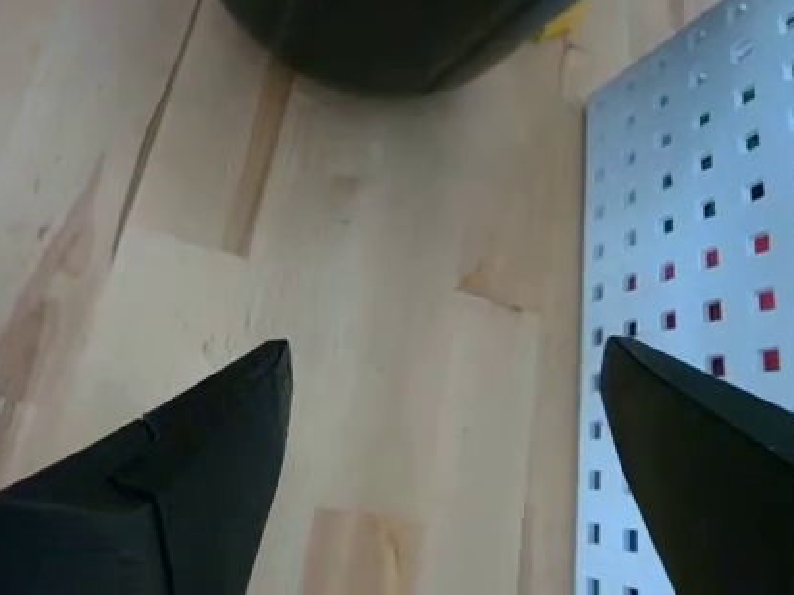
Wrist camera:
Prompt: From the camera's perspective, does the white perforated tray at <723, 268> sit right or left of the hand?
Response: Right.

Prompt: Would a 250 millimetres forward shift leave the gripper's fingertips beyond the white perforated tray at <723, 268>? Return a boolean.
Response: True

